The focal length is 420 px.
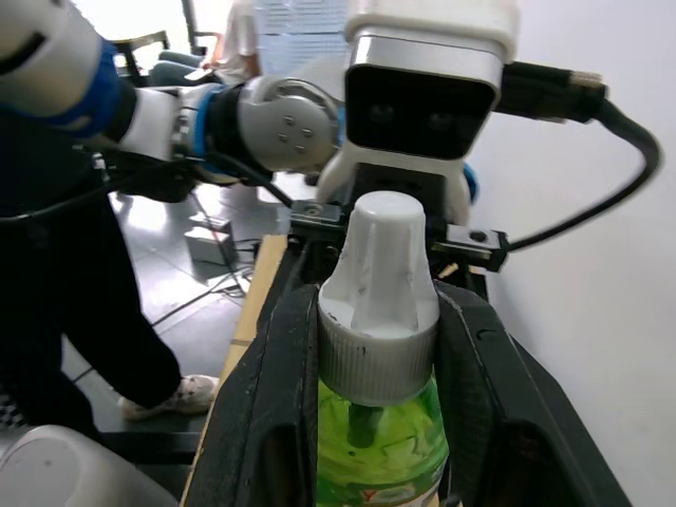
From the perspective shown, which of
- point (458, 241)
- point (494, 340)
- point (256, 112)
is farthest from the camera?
point (256, 112)

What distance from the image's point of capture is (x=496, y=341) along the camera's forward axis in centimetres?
7.3

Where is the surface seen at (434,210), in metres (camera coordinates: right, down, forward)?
(0.035, -0.016, 0.155)

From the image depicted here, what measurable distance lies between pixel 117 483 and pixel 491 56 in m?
0.416

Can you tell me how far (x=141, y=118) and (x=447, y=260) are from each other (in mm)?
226

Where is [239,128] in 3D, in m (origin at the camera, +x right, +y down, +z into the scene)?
(-0.063, -0.079, 0.260)

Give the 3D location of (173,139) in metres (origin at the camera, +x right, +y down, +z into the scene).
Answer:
(-0.111, -0.076, 0.276)

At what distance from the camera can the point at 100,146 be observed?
10.71 inches

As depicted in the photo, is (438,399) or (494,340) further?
(438,399)

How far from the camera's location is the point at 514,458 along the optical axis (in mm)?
62

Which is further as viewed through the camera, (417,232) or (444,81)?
(444,81)

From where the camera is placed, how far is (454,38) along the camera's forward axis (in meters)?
0.113

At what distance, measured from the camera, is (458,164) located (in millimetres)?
153

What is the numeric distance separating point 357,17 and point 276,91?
0.458 ft

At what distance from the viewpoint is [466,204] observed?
171 millimetres

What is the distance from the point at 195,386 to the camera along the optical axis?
107.1 centimetres

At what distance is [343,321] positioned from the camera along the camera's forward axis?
8.5 centimetres

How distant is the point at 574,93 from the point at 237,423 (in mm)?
140

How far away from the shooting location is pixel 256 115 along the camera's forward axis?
251mm

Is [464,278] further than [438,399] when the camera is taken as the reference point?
Yes

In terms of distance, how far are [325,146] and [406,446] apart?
188mm

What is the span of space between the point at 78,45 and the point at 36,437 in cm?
28.4

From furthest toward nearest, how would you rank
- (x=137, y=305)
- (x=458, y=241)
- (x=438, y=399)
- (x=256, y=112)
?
(x=137, y=305) > (x=256, y=112) > (x=458, y=241) > (x=438, y=399)
